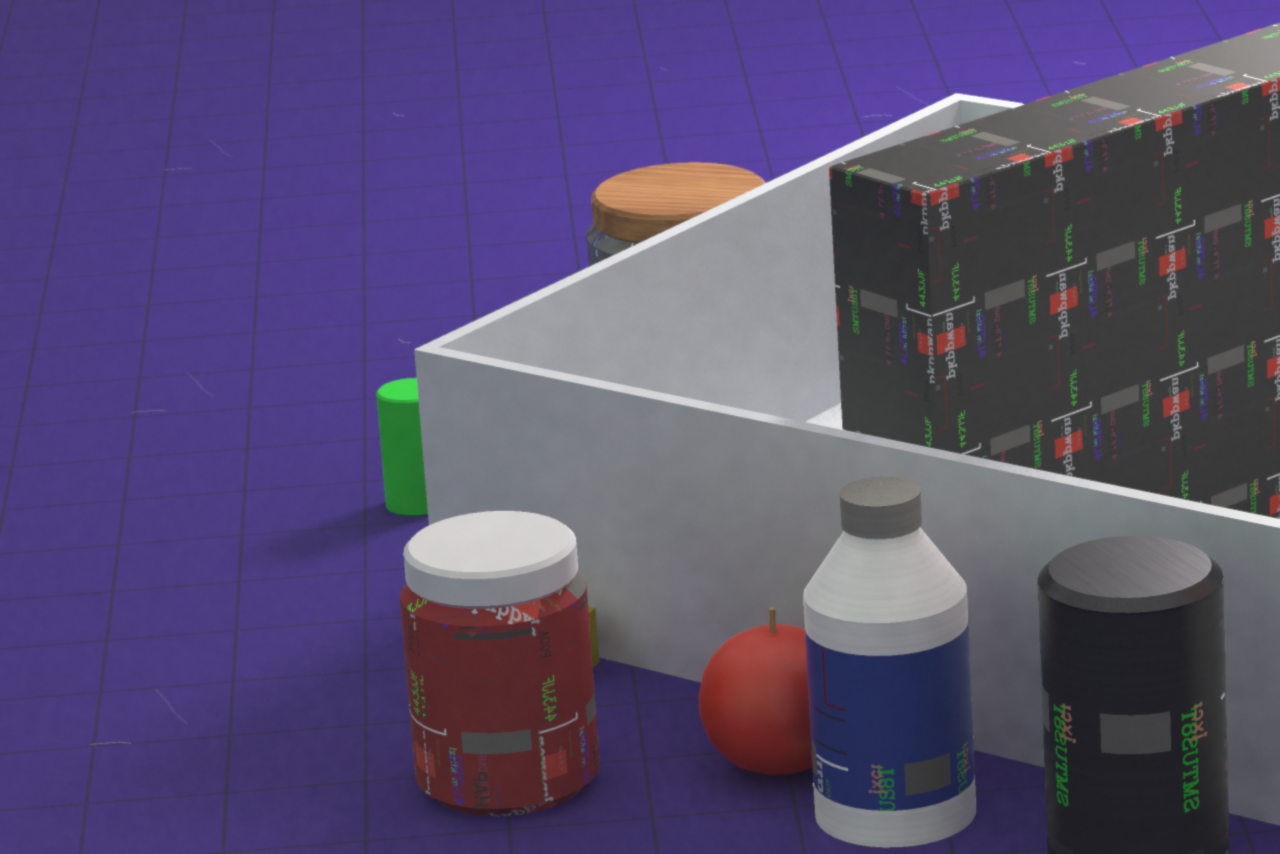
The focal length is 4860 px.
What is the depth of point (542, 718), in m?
1.843
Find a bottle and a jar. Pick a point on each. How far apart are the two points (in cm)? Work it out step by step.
Bottle: at (889, 676), depth ≈ 178.8 cm
Jar: at (499, 663), depth ≈ 183.1 cm
Offset in the image plane ≈ 14.5 cm
Depth offset = 183.1 − 178.8 = 4.3 cm
Total distance = √(offset in the image plane² + depth offset²) = √(14.5² + 4.3²) = 15.1 cm
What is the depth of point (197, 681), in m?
2.001
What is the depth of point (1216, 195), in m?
1.984
